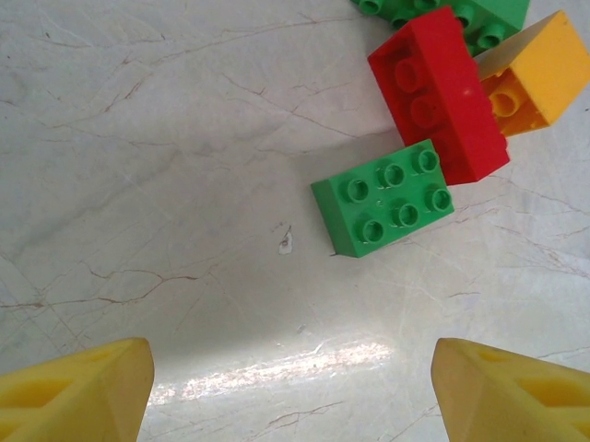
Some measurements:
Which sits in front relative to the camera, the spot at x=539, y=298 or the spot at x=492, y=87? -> The spot at x=492, y=87
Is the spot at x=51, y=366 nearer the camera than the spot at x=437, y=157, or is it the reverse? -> The spot at x=51, y=366
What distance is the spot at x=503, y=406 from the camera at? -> 6.4 centimeters
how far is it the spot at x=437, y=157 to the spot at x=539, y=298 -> 10.8 centimeters
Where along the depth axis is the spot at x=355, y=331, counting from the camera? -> 15.4 centimeters
